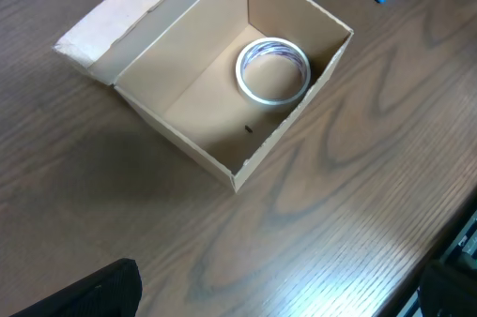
The arm's lateral step to align the jaws with the box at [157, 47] is 0.114 metres left.
To face the box head-on, the arm should shift in its camera frame up.
